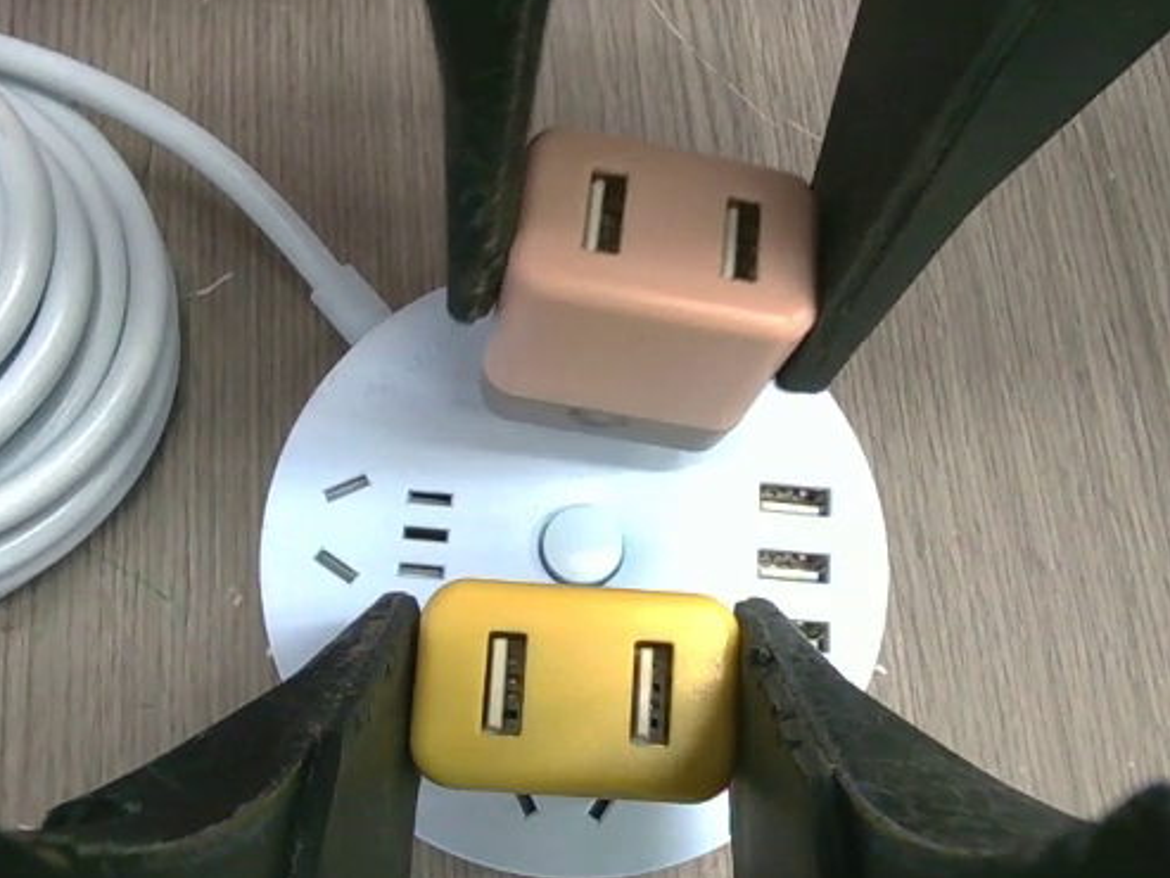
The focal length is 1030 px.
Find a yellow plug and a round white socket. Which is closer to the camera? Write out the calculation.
Yellow plug: pixel (573, 677), depth ≈ 12.4 cm
Round white socket: pixel (425, 492), depth ≈ 17.4 cm
Depths: 12.4 < 17.4
Closer to the camera: yellow plug
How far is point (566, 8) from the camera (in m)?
0.242
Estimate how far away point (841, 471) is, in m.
0.183
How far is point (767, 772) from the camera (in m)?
0.103
